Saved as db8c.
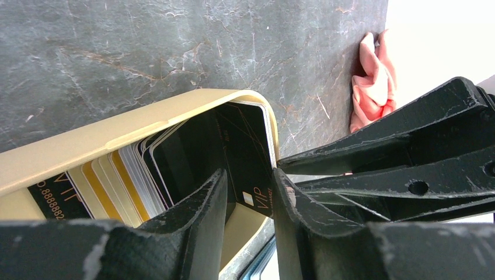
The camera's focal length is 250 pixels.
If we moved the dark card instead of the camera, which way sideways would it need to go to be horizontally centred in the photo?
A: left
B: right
B
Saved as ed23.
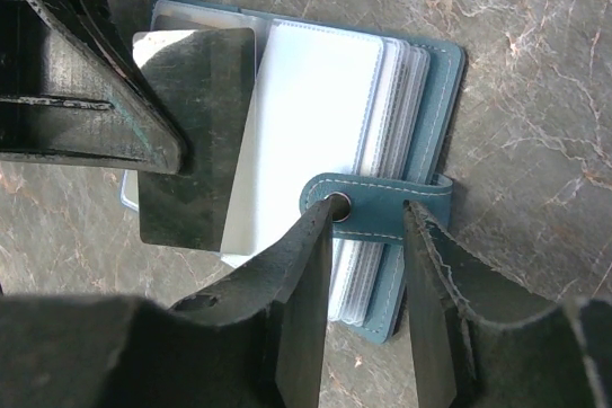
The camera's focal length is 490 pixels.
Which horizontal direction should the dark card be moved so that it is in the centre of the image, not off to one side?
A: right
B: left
A
